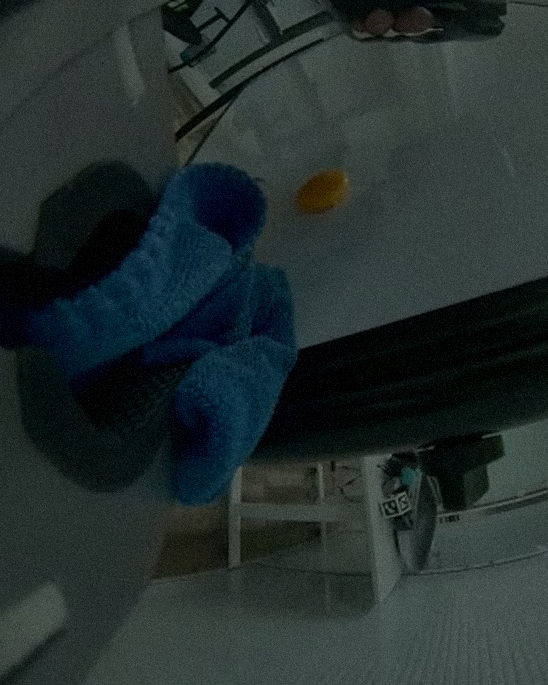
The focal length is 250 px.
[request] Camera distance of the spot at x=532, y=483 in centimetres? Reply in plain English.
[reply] About 135.6 cm from the camera.
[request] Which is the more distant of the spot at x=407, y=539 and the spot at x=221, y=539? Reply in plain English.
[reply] That would be the spot at x=221, y=539.
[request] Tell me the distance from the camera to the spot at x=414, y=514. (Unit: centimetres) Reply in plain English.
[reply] Close to 74.9 cm.
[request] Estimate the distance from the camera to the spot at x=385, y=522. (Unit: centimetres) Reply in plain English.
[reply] The spot at x=385, y=522 sits about 74.2 cm away.
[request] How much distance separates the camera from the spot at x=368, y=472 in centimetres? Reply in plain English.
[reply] Approximately 80.4 cm.
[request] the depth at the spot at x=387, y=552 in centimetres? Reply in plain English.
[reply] Somewhere near 66.8 cm.
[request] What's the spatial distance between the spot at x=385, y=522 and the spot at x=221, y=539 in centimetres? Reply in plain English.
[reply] Just about 78.2 cm.
